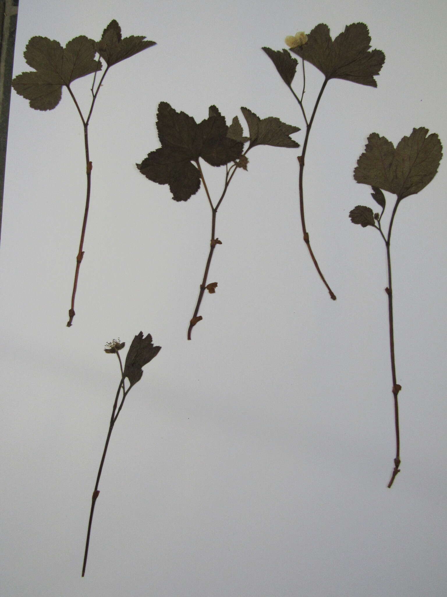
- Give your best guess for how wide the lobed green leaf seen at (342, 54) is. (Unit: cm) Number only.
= 3.6
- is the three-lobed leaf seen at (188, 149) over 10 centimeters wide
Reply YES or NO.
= NO
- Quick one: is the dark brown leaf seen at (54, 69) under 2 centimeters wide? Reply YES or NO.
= NO
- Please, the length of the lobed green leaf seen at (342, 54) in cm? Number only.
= 5.8
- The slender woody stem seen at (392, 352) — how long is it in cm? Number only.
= 17.6
